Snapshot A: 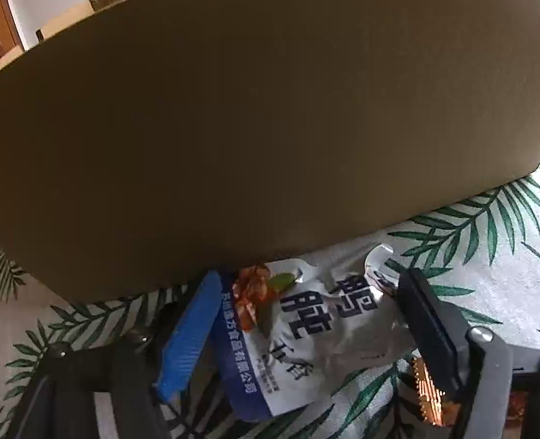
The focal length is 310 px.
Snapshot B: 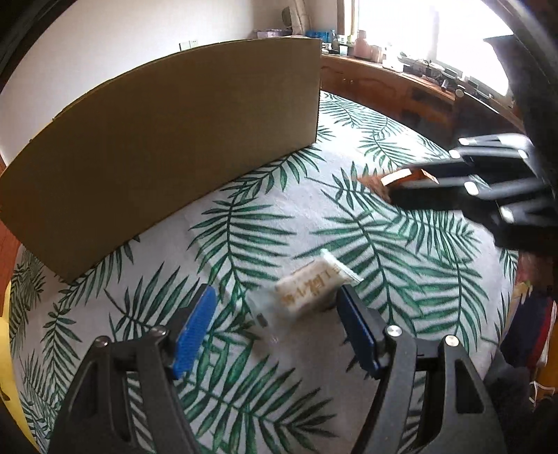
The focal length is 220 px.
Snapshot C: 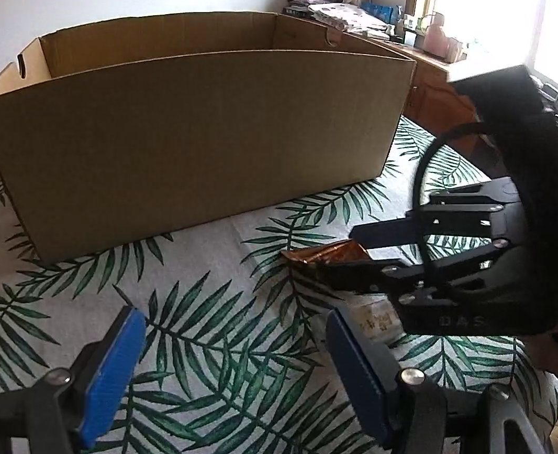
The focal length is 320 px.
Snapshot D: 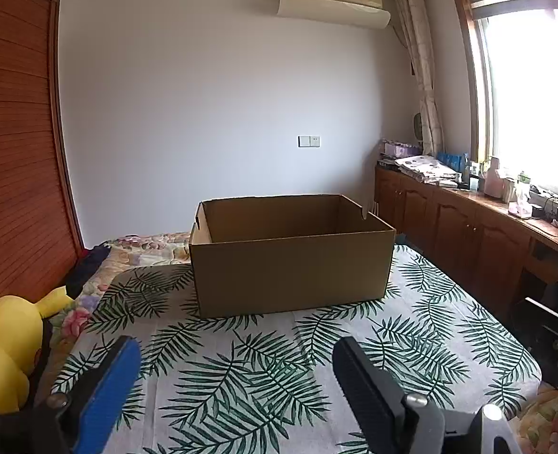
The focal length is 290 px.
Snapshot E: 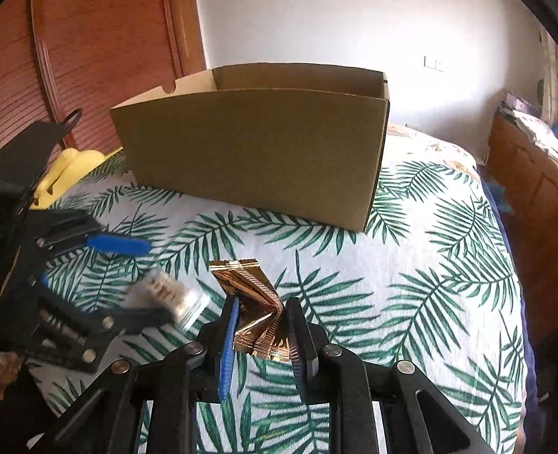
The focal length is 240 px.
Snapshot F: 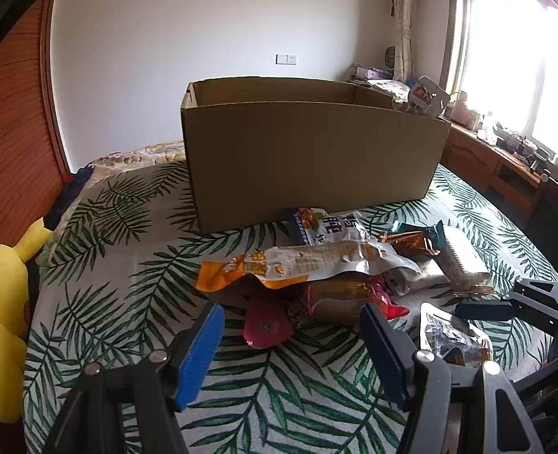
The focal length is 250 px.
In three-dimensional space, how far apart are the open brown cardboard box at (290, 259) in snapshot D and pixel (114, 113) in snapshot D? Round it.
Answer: roughly 211 cm
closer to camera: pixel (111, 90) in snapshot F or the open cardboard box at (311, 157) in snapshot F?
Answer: That's the open cardboard box at (311, 157) in snapshot F.
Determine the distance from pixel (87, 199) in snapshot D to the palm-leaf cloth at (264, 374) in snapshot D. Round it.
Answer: Approximately 231 cm.
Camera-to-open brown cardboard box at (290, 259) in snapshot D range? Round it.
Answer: It's about 41 cm away.
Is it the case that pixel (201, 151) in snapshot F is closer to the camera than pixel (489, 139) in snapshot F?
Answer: yes
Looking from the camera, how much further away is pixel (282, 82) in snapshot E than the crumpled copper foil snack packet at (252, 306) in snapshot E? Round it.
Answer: Around 24 cm deeper.
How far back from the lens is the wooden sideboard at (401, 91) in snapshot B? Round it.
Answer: It's roughly 84 cm from the lens.
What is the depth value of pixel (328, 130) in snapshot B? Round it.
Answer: 26 cm.
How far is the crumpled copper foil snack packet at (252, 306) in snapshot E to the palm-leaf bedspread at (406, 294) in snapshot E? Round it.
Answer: They're about 13 cm apart.
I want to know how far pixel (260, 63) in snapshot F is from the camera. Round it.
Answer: 168 cm from the camera.
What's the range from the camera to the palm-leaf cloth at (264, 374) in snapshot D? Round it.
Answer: It's about 32 cm away.
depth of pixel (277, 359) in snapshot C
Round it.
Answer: 16 cm, roughly.
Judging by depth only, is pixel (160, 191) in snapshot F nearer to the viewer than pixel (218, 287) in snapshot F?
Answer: no
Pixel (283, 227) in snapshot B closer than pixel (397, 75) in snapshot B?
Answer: yes
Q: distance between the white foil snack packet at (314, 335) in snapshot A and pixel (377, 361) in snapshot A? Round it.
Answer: I get 3 cm.
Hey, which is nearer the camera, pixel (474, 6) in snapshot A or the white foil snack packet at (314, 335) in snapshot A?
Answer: Pixel (474, 6) in snapshot A is closer to the camera.
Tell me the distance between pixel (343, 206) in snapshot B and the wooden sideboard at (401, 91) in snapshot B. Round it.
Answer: I'd say 119 cm.
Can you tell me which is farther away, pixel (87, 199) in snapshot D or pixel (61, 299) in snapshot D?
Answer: Pixel (87, 199) in snapshot D, by depth.
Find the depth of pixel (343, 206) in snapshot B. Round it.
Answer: Depth: 17 cm.
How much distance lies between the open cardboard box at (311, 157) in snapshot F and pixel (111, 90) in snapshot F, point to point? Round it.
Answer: Close to 203 cm.
